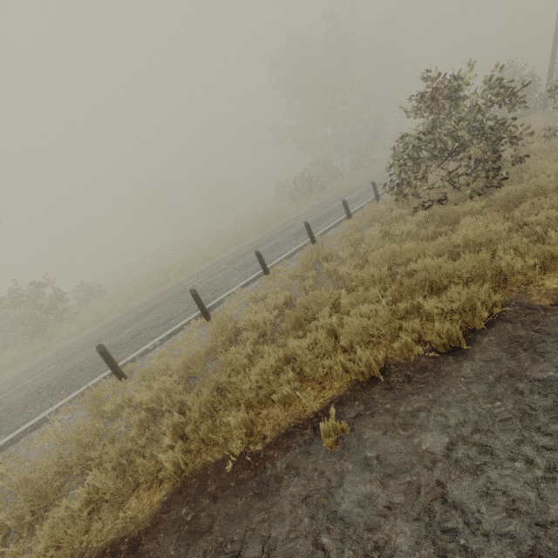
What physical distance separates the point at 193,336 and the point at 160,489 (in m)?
4.17

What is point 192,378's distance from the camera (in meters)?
5.63

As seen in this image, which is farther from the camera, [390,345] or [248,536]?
[390,345]

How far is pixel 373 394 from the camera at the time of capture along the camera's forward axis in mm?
3756

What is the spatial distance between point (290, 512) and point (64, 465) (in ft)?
12.1

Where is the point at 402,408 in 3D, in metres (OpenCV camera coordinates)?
(1.51, 1.59, 3.42)

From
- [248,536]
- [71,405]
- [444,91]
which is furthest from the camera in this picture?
[444,91]

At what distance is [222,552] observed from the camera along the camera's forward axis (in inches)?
110

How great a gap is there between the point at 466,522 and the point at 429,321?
281 centimetres

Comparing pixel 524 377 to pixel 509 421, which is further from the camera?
pixel 524 377

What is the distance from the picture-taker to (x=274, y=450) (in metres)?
3.59

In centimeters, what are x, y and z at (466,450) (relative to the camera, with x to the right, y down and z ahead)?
(185, 170, 276)

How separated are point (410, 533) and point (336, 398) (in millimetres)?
1652

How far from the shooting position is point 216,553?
2.80 m

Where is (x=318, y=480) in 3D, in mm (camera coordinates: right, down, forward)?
(435, 2211, 3057)

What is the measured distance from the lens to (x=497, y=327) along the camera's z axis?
394 cm

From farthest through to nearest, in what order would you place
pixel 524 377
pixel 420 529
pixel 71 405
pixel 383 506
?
pixel 71 405
pixel 524 377
pixel 383 506
pixel 420 529

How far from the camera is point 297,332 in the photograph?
17.6ft

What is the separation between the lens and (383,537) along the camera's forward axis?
2.42 metres

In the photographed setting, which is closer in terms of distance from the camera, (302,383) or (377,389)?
(377,389)

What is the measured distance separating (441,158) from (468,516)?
8.97 metres

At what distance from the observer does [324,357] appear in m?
4.51
